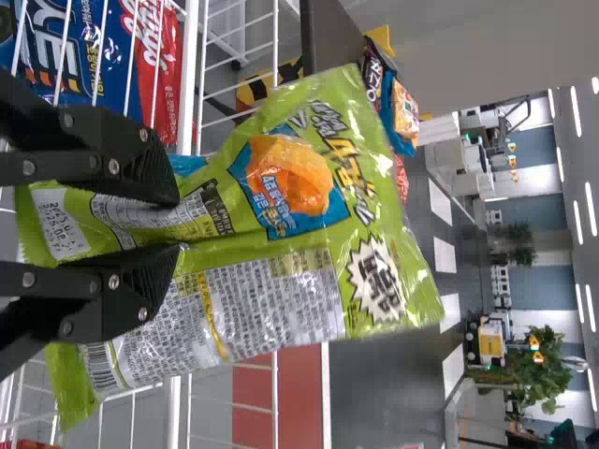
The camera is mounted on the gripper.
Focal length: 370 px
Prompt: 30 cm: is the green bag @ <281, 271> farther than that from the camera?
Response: no

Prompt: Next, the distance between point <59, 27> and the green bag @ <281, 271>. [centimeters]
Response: The distance is about 27.5 cm.

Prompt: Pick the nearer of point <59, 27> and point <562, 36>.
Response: Point <59, 27> is closer to the camera.

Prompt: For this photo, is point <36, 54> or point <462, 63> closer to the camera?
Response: That's point <36, 54>.

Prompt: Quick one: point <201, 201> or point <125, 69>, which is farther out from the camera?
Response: Point <125, 69> is farther.

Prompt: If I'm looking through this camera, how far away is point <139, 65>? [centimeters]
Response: It's 31.2 cm away.

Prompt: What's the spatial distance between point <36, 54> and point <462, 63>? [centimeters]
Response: It's about 166.2 cm.

